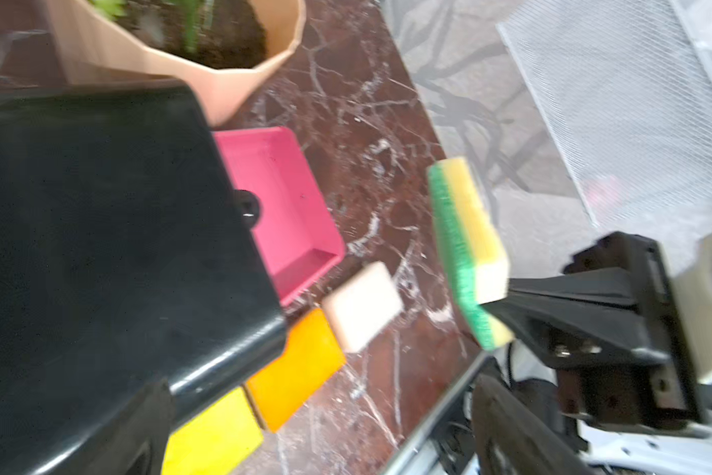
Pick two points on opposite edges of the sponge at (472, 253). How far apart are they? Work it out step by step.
Real size ≈ 12.7 cm
Opposite edges: (442, 159), (502, 346)
Size in pixels = sqrt((502 - 442)^2 + (346 - 159)^2) = 196 px
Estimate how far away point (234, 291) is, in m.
0.201
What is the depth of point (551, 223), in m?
0.679
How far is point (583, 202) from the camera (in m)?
0.533
